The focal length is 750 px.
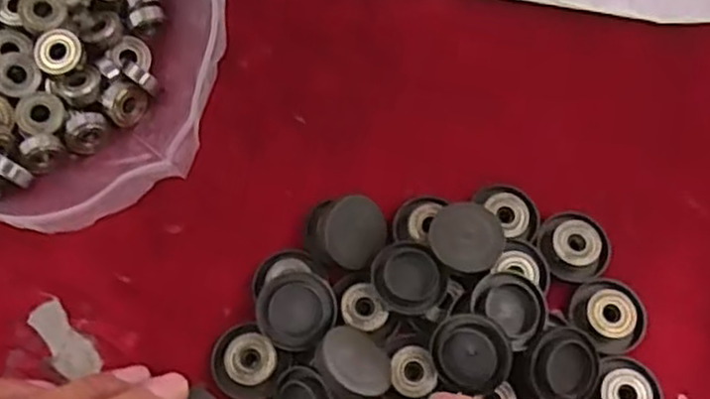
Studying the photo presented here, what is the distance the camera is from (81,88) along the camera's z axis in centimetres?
35.0

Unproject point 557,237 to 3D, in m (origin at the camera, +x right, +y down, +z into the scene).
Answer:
(0.092, 0.017, 0.341)

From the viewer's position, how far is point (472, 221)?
33.1 centimetres

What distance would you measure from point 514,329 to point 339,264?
79mm

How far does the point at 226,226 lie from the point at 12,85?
0.12 meters

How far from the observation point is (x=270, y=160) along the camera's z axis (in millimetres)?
357

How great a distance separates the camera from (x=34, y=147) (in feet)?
1.12

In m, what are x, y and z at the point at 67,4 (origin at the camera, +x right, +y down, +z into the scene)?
(-0.136, -0.092, 0.356)

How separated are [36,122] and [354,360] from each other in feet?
0.59

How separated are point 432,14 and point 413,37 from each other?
1.8cm

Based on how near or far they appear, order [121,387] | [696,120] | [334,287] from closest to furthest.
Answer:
[121,387], [334,287], [696,120]

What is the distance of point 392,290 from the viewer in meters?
0.32

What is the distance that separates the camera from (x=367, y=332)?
1.059 ft

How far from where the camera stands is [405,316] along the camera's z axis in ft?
1.08

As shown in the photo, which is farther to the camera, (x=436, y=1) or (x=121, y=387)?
(x=436, y=1)

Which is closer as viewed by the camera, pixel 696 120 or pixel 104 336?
pixel 104 336

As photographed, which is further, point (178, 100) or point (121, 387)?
point (178, 100)

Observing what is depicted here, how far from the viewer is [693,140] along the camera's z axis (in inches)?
14.63

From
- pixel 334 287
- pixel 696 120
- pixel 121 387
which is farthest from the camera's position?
pixel 696 120

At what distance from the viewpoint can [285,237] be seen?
348 millimetres

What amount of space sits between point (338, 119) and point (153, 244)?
0.353 ft

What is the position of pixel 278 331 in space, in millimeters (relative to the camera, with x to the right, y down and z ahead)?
(-32, 55, 315)

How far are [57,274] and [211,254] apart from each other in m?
0.07
